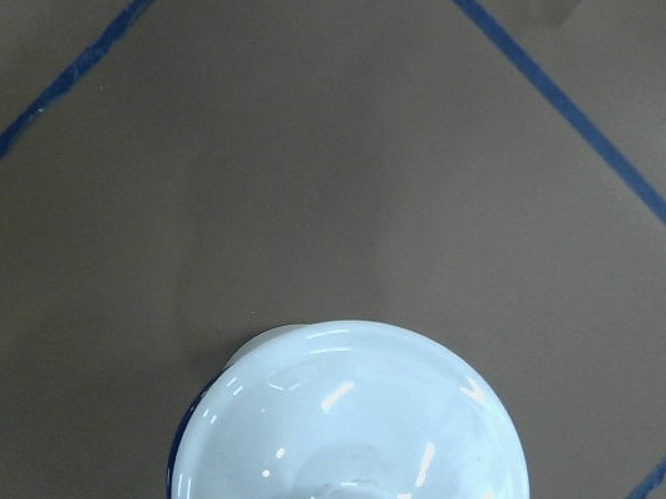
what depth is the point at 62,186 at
Its depth is about 31.3 cm.
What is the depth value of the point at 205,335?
Approximately 32.1 cm.
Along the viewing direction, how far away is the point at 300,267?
Roughly 32.5 cm from the viewpoint.
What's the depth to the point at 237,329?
Looks like 32.3 cm.
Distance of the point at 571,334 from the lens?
Maybe 33.7 cm.
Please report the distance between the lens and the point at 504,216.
Roughly 33.3 cm from the viewpoint.
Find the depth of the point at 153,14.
31.5 cm, roughly.
